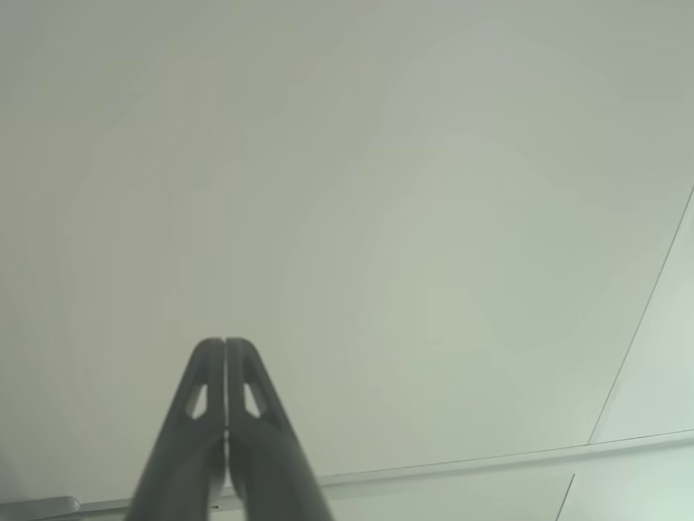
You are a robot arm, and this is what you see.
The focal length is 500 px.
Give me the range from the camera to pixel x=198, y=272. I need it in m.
Estimated at 0.674 m.
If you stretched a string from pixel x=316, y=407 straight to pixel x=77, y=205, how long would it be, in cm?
Just about 50.6 cm.
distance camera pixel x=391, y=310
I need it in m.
0.786 m or so.
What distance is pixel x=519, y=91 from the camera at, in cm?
It's roughly 68.4 cm from the lens.
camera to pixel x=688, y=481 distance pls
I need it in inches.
Around 45.3 in.
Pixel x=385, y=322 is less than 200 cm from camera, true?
Yes.
